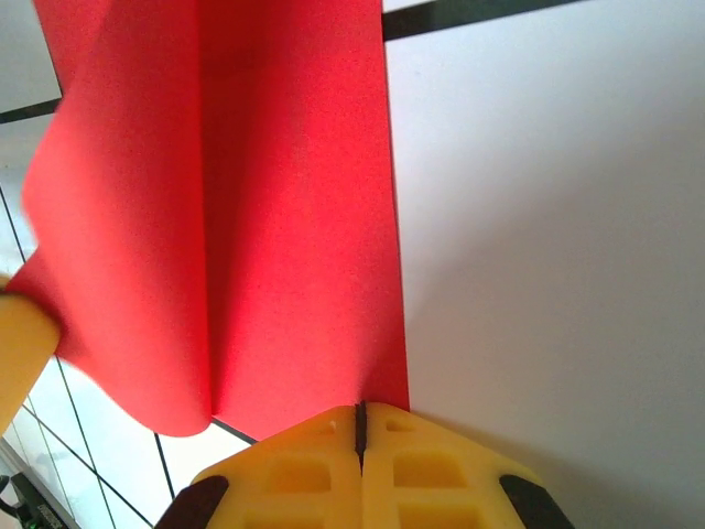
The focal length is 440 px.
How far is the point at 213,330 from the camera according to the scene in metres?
0.12

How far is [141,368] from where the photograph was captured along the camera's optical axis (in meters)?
0.12

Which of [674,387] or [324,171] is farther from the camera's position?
[324,171]

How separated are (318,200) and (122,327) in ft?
0.20

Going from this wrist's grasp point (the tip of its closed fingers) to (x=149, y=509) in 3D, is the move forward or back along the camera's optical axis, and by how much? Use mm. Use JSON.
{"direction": "forward", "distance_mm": 122}

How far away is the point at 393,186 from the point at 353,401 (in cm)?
4.9

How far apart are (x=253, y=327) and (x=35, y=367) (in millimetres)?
50

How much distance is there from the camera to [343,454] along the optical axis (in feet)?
0.23

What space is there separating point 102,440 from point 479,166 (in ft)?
0.80

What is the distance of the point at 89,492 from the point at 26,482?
226mm

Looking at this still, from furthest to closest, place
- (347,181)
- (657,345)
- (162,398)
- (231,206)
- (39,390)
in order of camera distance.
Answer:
(39,390) → (162,398) → (231,206) → (347,181) → (657,345)

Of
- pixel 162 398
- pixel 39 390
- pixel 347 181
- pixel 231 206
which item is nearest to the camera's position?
pixel 347 181

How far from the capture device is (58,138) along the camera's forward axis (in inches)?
3.35

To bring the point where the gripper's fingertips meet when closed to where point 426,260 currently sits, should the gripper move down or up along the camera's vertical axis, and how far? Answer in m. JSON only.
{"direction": "up", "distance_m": 0.036}

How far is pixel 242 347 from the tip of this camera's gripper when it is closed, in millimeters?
39

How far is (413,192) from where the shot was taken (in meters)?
0.07

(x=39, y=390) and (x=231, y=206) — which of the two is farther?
(x=39, y=390)

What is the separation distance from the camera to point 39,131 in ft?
0.51

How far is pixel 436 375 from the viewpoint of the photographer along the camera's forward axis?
0.08 metres

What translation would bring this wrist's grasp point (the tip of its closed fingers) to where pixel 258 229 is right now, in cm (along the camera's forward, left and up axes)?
(0.3, 2.3, 4.3)

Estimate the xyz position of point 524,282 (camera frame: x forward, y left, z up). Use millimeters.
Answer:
(64, -26, -2)

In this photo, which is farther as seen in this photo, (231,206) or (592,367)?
(231,206)

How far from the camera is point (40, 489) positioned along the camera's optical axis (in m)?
0.41

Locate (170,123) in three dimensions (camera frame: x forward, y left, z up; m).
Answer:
(0.089, 0.037, 0.030)

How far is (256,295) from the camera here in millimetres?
103

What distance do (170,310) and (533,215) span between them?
87mm

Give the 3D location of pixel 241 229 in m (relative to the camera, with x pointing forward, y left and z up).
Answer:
(0.099, 0.025, 0.009)
